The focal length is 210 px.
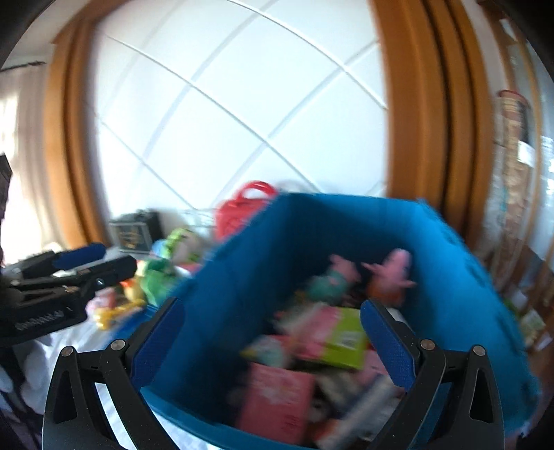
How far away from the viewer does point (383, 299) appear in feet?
1.454

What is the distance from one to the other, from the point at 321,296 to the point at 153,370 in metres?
0.424

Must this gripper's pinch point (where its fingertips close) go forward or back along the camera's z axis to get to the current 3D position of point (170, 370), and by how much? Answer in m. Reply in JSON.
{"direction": "forward", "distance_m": 0.050}

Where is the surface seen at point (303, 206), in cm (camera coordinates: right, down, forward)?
(8.5, -8.1, 57.9)

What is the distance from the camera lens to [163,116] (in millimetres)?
715

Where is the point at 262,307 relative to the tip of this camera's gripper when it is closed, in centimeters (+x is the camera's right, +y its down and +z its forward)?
(-2.2, 10.8, 28.6)

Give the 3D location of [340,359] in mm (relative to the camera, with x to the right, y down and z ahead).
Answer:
(94, 169, 248)

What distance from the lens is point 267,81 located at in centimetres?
62.2

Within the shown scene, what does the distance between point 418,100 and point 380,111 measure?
0.537 ft

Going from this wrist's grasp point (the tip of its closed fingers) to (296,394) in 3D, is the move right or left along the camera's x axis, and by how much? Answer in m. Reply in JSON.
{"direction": "right", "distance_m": 0.030}

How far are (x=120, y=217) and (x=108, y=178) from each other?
0.238 metres

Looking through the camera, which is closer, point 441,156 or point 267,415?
point 267,415

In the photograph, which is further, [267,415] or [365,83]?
[365,83]

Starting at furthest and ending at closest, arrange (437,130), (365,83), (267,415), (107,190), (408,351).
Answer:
(107,190), (365,83), (437,130), (267,415), (408,351)

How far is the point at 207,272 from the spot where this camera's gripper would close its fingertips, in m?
0.157

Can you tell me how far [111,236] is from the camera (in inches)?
40.55

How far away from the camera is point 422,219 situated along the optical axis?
41.2 cm

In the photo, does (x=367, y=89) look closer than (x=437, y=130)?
No

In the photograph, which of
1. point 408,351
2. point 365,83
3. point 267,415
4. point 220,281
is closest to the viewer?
point 408,351

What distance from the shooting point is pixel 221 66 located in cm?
60.7

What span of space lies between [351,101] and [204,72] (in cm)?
57.1

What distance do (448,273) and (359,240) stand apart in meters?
0.304

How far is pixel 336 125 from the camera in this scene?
25.91 inches

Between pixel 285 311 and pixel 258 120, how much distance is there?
63.7cm

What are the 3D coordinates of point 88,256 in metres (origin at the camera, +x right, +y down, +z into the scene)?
(-0.171, 0.019, 0.144)

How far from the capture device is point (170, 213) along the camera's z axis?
2.989 ft

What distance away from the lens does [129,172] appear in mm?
847
